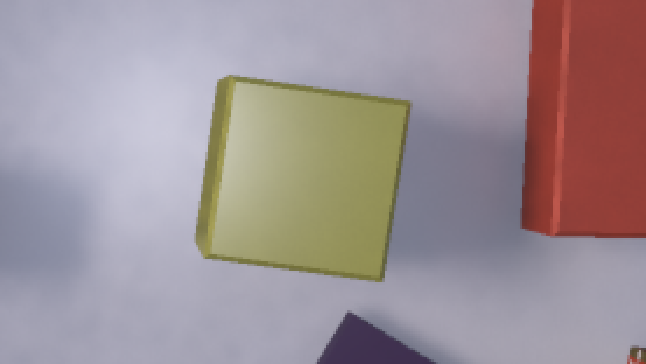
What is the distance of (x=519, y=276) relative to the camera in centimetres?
26.6

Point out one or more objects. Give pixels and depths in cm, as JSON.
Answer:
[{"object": "cube", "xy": [302, 177], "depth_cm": 22.2}]

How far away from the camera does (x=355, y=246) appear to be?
0.735 ft

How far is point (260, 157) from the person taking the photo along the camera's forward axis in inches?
8.67

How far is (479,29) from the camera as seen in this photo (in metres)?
0.262

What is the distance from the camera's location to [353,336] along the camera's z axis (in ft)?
0.834

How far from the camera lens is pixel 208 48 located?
25.2cm

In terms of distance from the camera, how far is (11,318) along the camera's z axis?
24.8 cm

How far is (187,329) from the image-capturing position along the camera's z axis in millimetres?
254
